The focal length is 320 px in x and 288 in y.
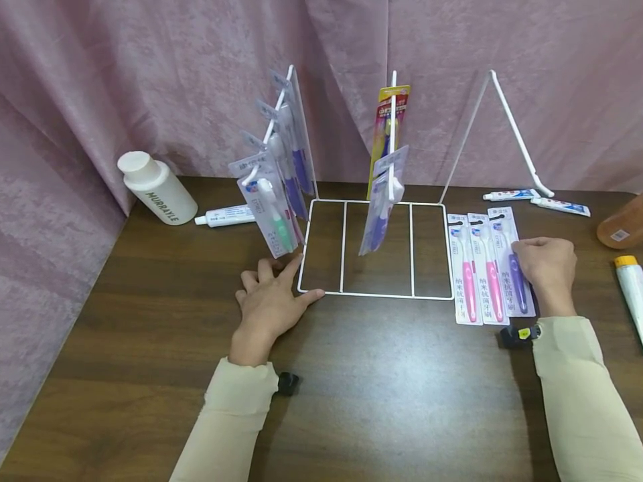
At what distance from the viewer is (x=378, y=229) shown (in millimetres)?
411

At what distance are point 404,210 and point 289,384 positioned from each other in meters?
0.383

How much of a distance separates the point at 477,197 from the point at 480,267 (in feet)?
0.564

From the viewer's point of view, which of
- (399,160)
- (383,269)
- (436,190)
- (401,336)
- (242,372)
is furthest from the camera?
(436,190)

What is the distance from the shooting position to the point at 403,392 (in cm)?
44.6

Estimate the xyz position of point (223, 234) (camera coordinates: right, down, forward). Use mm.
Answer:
(-183, -14, 622)

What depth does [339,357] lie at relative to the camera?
18.96 inches

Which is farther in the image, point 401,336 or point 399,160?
point 401,336

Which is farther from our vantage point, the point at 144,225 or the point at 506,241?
the point at 144,225

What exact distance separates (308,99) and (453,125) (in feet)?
0.744

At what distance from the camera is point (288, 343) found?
0.503m

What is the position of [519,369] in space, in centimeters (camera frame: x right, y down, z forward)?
(27.7, 19.9, 43.3)

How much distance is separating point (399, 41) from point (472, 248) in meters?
0.370

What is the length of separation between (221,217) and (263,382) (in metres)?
0.337

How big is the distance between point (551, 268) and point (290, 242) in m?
0.363

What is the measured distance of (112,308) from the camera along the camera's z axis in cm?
56.0

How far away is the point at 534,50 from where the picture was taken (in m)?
0.367

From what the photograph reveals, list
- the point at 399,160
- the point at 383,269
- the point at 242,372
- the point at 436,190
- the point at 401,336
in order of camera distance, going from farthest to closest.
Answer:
the point at 436,190 → the point at 383,269 → the point at 401,336 → the point at 242,372 → the point at 399,160

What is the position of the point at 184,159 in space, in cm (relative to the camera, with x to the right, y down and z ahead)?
(-26.5, -17.5, 65.1)

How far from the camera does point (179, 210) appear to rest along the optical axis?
23.74 inches

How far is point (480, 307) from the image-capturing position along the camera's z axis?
49.6 centimetres

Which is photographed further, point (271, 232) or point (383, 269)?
point (383, 269)

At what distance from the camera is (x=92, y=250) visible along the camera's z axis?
23.37 inches
